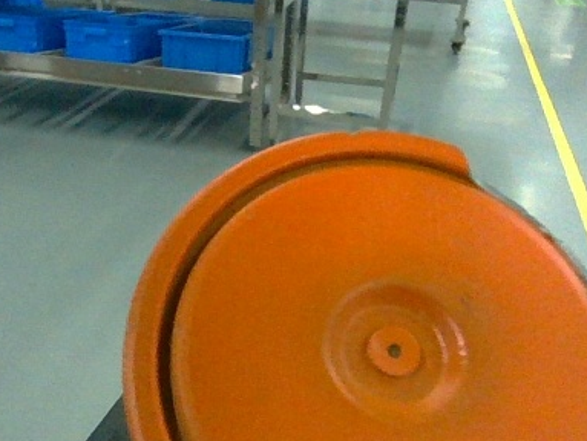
What distance separates the orange cap at (393, 371) from the camera?
=> 7.3 cm.
How far from the camera would you say the spot at pixel (218, 205) is?
=> 6.8 cm.
Depth reading at the spot at pixel (440, 192)?
=> 7.2 cm.
What's the distance between the spot at pixel (275, 216) and the spot at pixel (495, 250)?
=> 2.6 cm.
